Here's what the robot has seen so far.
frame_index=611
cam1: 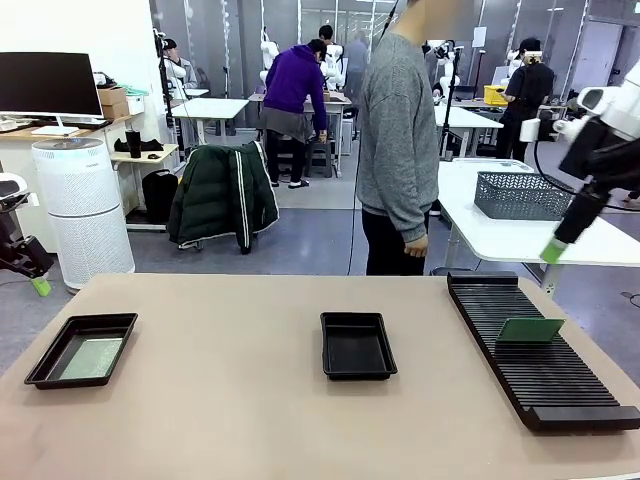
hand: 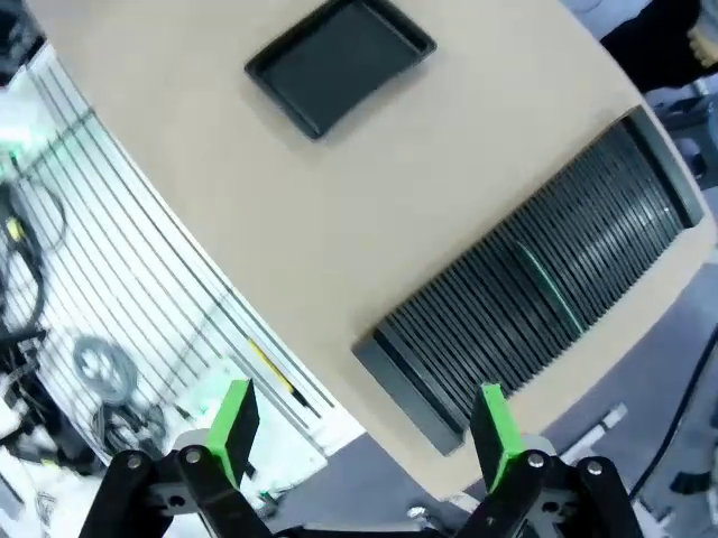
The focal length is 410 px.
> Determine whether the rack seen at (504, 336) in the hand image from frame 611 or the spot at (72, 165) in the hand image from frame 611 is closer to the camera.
rack seen at (504, 336) in the hand image from frame 611
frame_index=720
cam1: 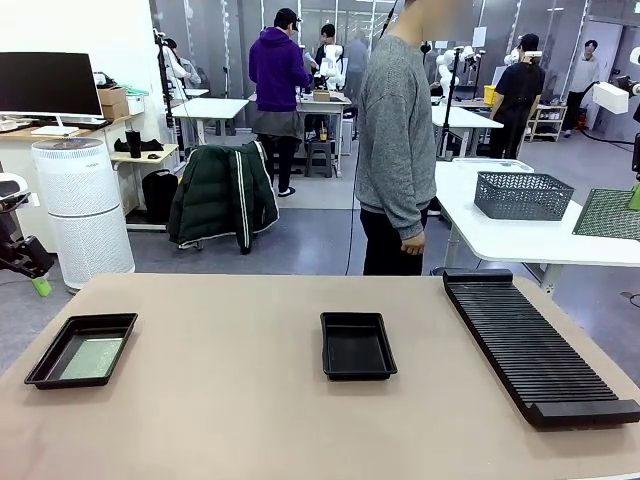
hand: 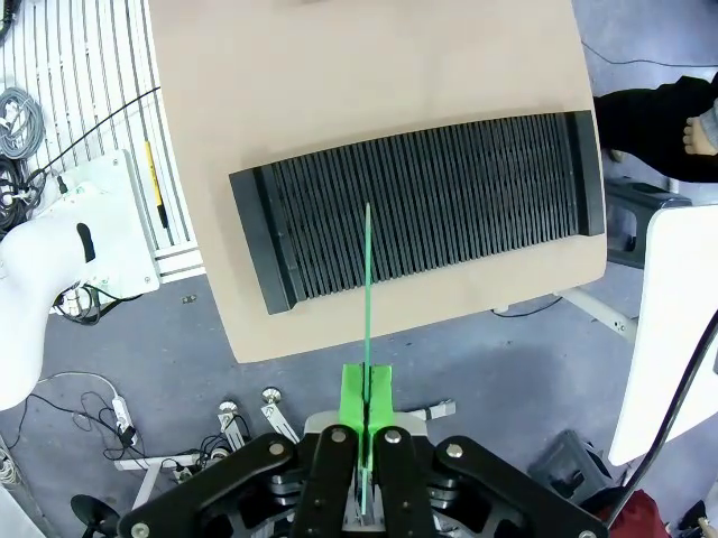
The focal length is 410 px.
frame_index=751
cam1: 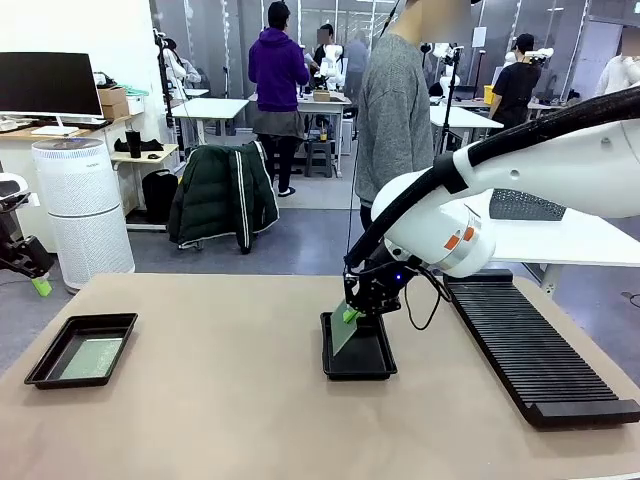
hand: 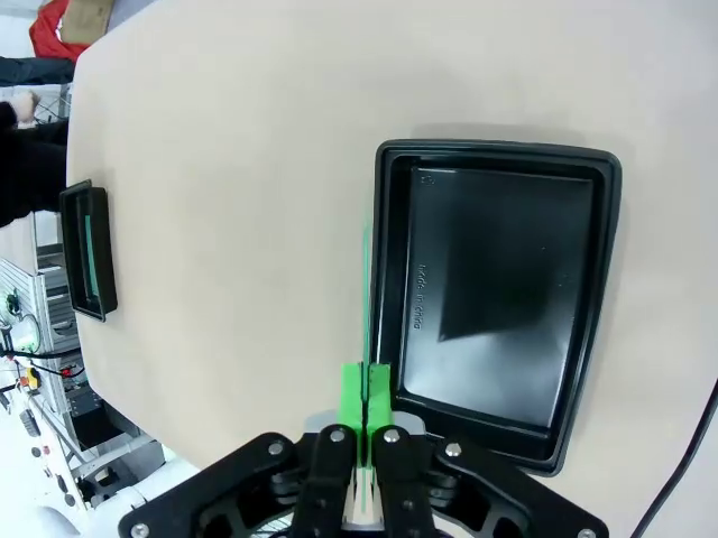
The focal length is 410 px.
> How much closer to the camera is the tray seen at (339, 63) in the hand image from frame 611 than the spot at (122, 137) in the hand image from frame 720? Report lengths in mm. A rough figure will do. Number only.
114
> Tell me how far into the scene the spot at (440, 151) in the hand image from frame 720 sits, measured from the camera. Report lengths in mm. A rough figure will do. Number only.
480
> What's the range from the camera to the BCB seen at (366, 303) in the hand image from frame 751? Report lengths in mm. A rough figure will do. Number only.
266
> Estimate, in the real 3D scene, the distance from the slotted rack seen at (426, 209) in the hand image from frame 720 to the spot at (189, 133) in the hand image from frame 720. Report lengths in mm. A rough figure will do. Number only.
320
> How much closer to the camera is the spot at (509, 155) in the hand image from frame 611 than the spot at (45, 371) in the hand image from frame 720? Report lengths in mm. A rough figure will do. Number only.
988
